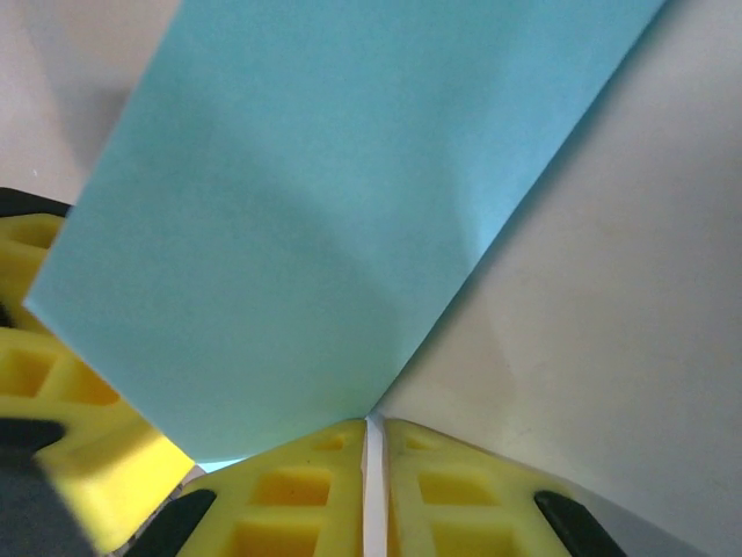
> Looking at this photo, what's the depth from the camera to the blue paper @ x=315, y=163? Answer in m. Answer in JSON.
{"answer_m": 0.059}
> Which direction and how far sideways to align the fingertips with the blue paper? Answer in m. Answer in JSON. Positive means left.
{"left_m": 0.008}
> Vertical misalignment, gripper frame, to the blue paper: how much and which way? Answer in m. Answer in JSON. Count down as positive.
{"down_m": -0.059}
